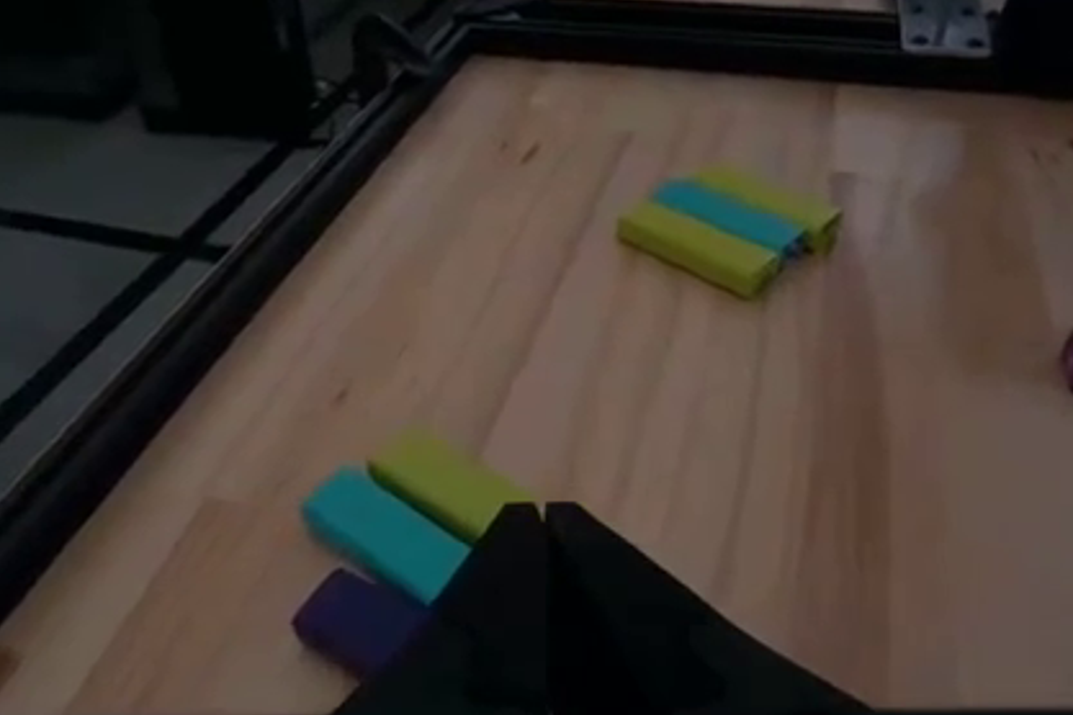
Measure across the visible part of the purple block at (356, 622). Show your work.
True span: about 2.7 cm
Edge pixels: (328, 658), (384, 587)
Span in the image = sqrt((384 - 328)^2 + (658 - 587)^2) = 90 px
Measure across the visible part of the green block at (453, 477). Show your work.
True span: about 2.5 cm
Edge pixels: (428, 515), (467, 457)
Span in the image = sqrt((467 - 428)^2 + (515 - 457)^2) = 70 px
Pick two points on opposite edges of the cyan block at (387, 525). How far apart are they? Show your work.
True span: about 2.4 cm
Edge pixels: (361, 563), (403, 505)
Span in the image = sqrt((403 - 361)^2 + (563 - 505)^2) = 72 px
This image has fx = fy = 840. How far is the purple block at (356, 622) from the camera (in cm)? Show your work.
Distance = focal length * true span / span in the image = 840 * 2.7 / 90 = 25.2 cm
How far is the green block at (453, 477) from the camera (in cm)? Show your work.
Distance = focal length * true span / span in the image = 840 * 2.5 / 70 = 30.0 cm
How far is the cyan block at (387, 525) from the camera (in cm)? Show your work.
Distance = focal length * true span / span in the image = 840 * 2.4 / 72 = 28.0 cm
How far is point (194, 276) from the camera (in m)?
1.887
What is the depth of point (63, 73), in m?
2.515
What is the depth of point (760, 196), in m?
0.410
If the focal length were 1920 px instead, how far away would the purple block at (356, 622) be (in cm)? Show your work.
Distance = focal length * true span / span in the image = 1920 * 2.7 / 90 = 57.6 cm
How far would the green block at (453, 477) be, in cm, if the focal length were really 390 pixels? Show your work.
Distance = focal length * true span / span in the image = 390 * 2.5 / 70 = 13.9 cm
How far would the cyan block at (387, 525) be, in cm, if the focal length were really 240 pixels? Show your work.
Distance = focal length * true span / span in the image = 240 * 2.4 / 72 = 8.0 cm
